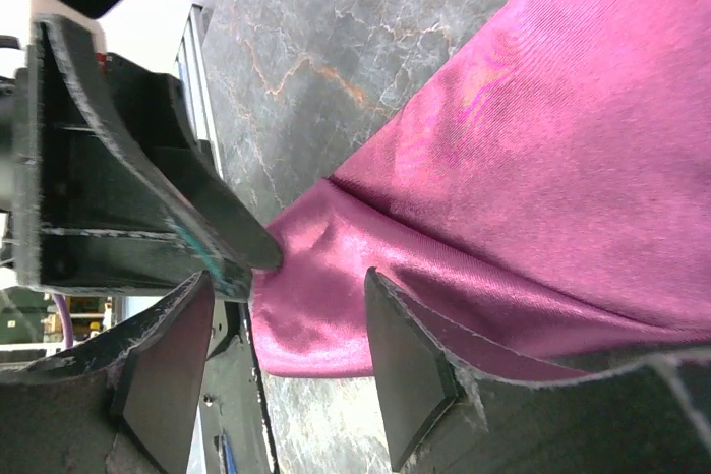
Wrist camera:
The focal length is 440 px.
How far must the jaws travel forward to reach the level of the cloth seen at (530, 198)?
Answer: 0.8 centimeters
Need the left-right offset of the cloth wrt the fingertips.
Answer: right by 7.2 centimeters
